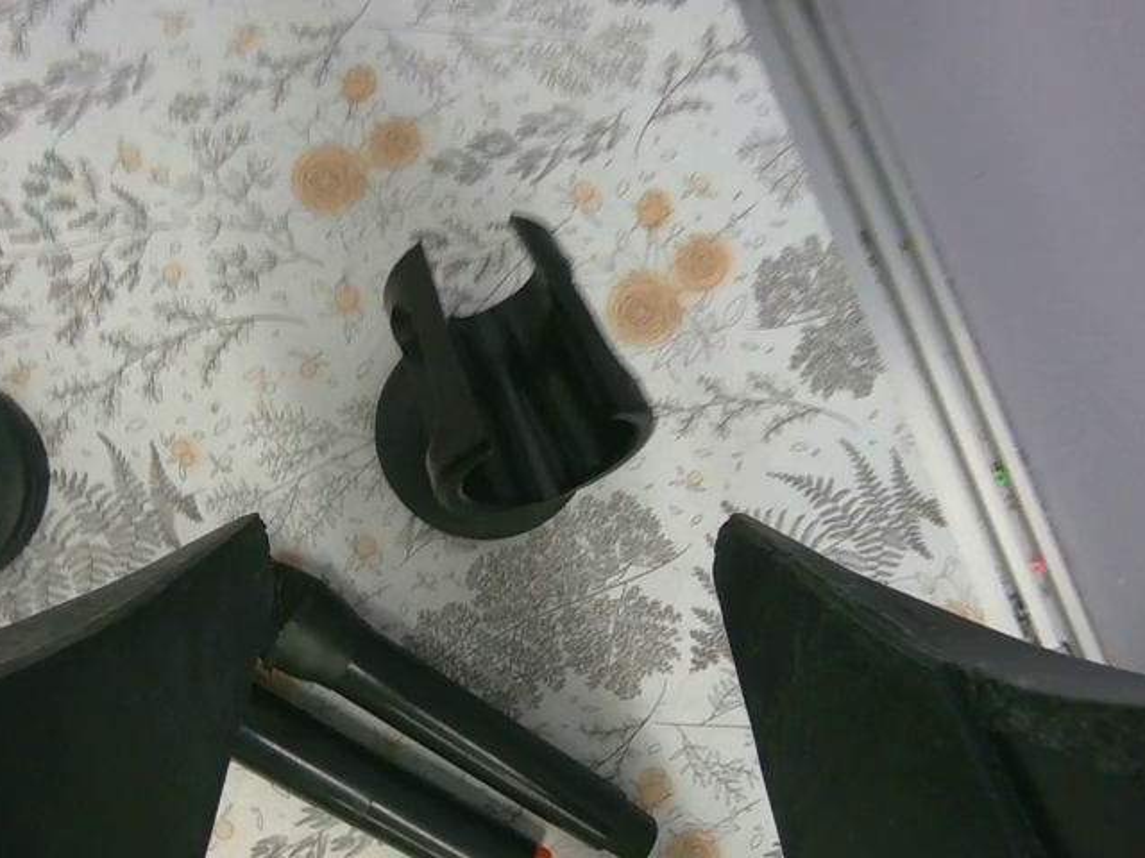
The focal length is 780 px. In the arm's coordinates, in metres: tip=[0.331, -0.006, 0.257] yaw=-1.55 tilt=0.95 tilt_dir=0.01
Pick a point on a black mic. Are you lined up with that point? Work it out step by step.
Black mic: at (328, 651)
Spot straight below the gripper: (492, 512)
Error right in the image ≈ -0.075 m
Error up in the image ≈ -0.062 m
Image right, in the arm's axes = (cos(yaw), sin(yaw)) = (cos(-1.55), sin(-1.55)) = (0.021, -1.000)
Image up, in the arm's axes = (-sin(yaw), cos(yaw)) = (1.000, 0.021)
Move = error right · image right + error up · image up = -0.075 · (0.021, -1.000) + (-0.062) · (1.000, 0.021) = (-0.064, 0.074) m
Target = tip + move = (0.331, -0.006) + (-0.064, 0.074) = (0.267, 0.068) m
Distance to move = √((-0.064)² + 0.074²) = 0.098 m
Lined up (within 0.02 m)? 0.098 ≥ 0.02, so no
